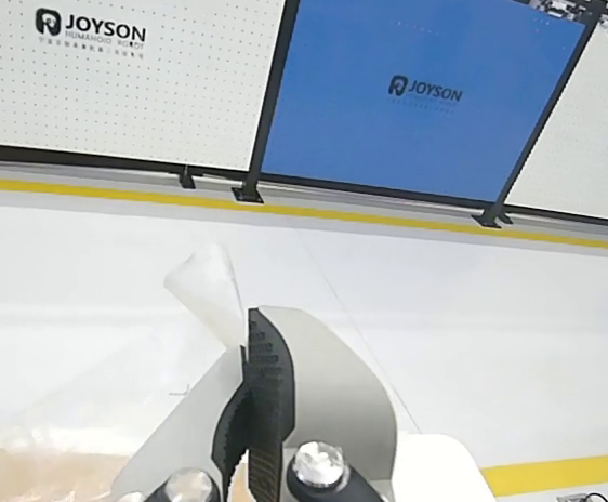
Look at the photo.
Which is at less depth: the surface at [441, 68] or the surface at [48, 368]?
Pretty sure it's the surface at [48, 368].
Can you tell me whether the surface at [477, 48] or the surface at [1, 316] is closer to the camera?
The surface at [1, 316], by the look of it.
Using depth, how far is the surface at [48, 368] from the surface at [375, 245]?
My estimate is 148 cm.
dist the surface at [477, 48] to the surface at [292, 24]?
86 cm or so.
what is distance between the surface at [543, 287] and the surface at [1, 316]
About 223 cm apart.
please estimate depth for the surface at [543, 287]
About 247 cm.
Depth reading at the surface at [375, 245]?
That's 238 cm.
